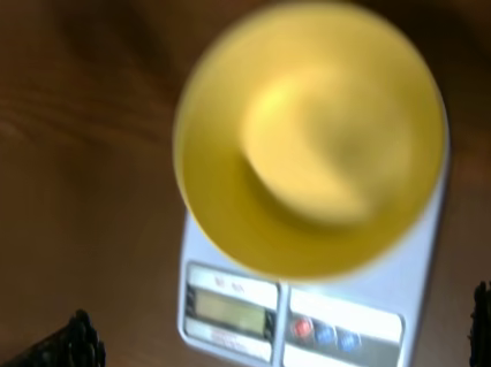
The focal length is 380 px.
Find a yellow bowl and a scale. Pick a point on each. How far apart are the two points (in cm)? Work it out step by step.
Yellow bowl: at (311, 124), depth ≈ 19.9 cm
Scale: at (324, 333), depth ≈ 22.1 cm
Offset across the image ≈ 11.9 cm
Depth offset = 22.1 - 19.9 = 2.2 cm
Straight-line distance = sqrt(offset across the image^2 + depth offset^2) = sqrt(11.9^2 + 2.2^2) = 12.1 cm
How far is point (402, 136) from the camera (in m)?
0.18
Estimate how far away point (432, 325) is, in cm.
21.7
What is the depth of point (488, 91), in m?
0.21
